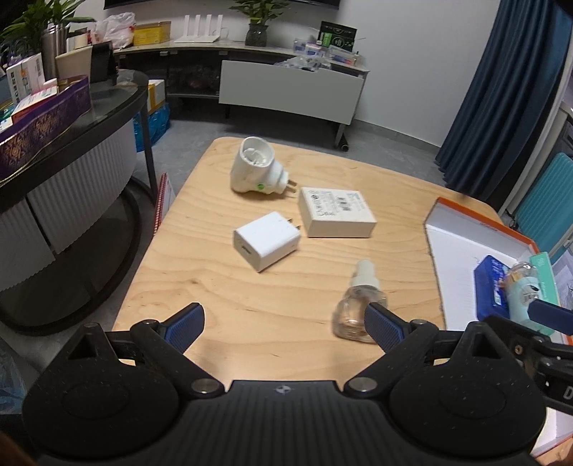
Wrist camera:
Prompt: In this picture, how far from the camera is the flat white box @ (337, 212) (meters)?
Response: 0.262

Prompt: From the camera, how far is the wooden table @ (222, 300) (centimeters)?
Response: 20.2

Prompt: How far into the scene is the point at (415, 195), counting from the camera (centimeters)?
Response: 36.6

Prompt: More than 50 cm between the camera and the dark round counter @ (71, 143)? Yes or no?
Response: no

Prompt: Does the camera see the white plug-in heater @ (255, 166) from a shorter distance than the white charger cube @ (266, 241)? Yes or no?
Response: no

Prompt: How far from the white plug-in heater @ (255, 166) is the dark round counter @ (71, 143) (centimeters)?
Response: 24.8

